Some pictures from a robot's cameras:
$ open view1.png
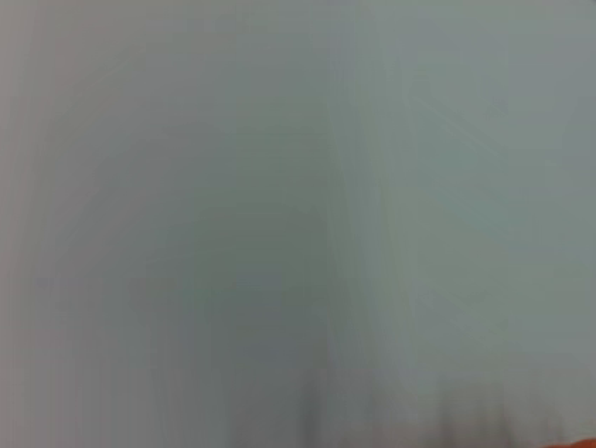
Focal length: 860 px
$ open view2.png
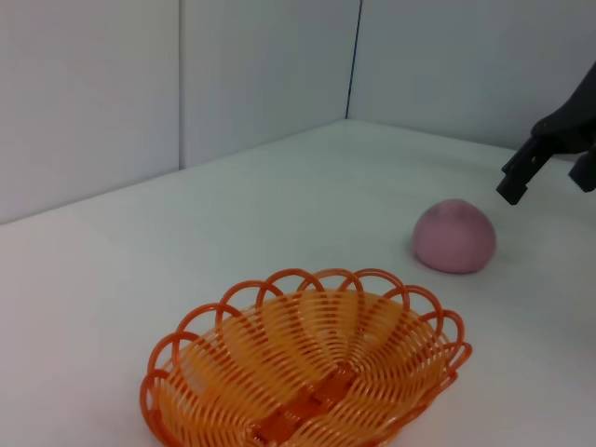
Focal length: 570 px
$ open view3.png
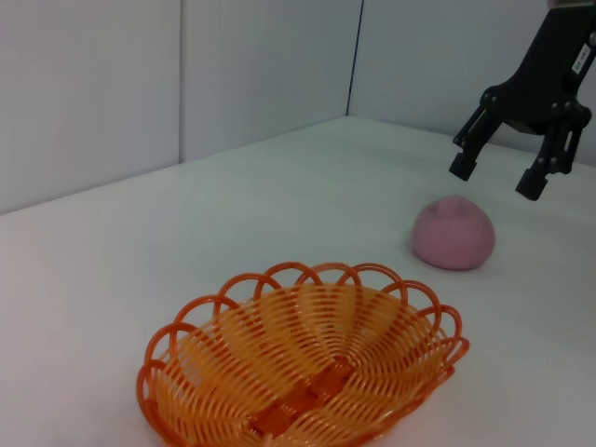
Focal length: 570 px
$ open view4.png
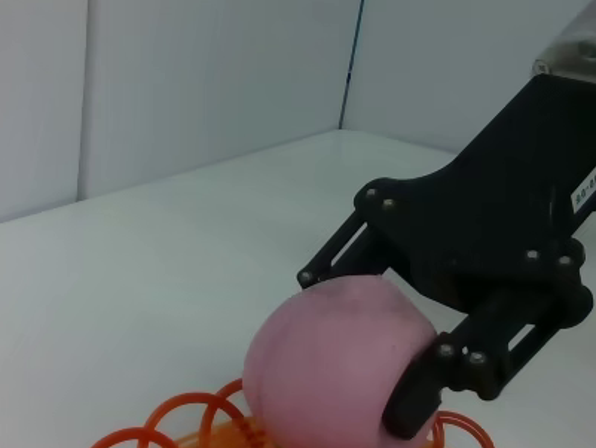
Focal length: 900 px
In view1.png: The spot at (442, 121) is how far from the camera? Approximately 0.305 m
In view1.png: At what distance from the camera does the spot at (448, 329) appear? Approximately 0.264 m
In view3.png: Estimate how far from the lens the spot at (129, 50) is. Approximately 0.496 m
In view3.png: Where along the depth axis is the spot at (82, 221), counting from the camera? Approximately 0.451 m
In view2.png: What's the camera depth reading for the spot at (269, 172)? Approximately 0.616 m
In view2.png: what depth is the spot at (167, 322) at Approximately 0.344 m
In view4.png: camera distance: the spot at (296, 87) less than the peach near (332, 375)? No
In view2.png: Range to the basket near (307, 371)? Approximately 0.296 m
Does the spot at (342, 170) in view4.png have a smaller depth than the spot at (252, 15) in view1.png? No
